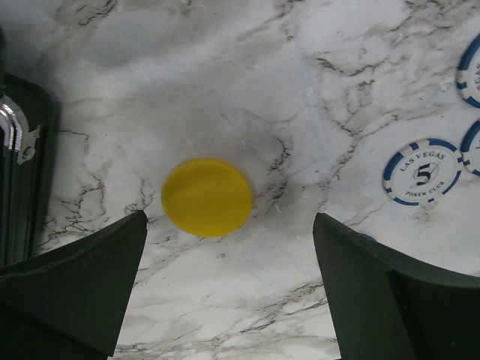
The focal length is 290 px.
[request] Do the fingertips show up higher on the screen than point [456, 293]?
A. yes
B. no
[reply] A.
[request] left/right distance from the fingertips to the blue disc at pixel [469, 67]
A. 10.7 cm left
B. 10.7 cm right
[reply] B.
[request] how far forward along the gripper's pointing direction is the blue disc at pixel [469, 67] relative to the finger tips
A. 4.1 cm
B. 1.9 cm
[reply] A.
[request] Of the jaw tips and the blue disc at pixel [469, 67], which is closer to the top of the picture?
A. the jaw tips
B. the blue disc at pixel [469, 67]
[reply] B.
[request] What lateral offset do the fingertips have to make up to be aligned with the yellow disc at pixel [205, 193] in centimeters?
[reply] 1.3 cm left
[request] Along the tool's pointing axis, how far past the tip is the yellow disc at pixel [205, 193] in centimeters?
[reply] 1.7 cm
